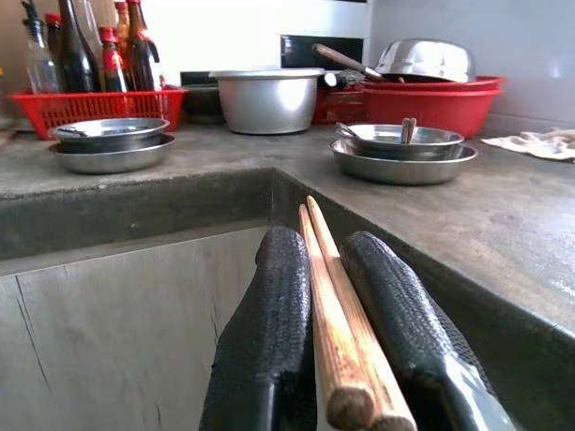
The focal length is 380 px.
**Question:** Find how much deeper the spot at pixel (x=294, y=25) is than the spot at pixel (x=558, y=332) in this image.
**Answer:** about 818 millimetres

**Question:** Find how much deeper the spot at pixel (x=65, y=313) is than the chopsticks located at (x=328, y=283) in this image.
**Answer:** about 406 millimetres

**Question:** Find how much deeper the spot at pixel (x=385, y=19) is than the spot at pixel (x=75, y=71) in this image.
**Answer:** about 337 millimetres

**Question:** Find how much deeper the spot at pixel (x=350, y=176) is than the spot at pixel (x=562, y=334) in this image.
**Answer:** about 280 millimetres

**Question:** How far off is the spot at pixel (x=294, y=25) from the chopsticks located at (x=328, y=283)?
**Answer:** about 1089 millimetres

